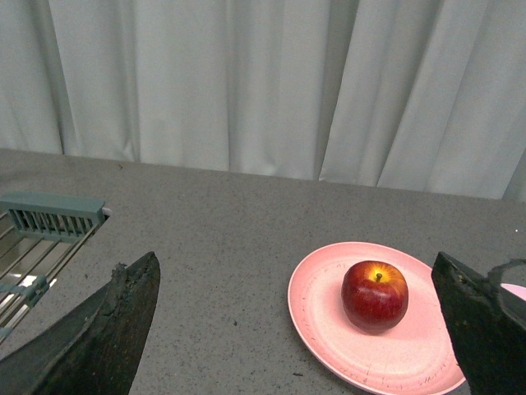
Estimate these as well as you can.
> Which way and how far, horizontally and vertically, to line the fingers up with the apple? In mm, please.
right: 117 / down: 204
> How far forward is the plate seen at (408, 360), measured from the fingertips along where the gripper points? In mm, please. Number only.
155
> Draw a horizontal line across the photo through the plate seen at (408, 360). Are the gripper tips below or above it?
above
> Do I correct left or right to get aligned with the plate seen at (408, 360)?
right
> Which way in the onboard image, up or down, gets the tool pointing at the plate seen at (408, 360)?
down
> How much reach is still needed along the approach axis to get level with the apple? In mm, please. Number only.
188
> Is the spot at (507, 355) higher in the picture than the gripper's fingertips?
no
